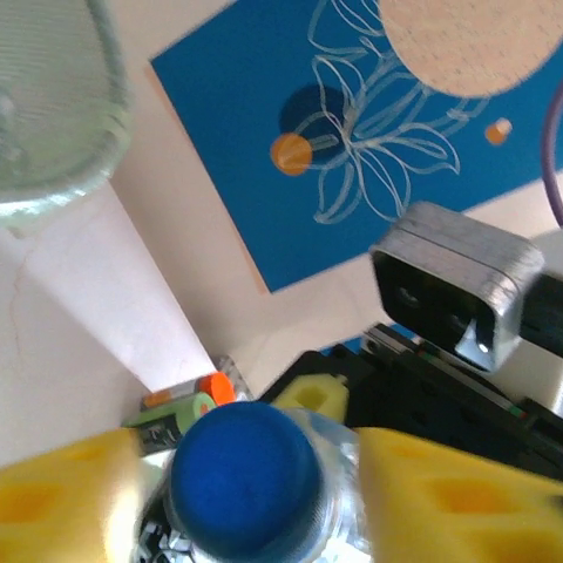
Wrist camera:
Determine whether the blue cap at (245,469) is within 0.018 m of the end-effector fingertips.
a) Yes
b) No
a
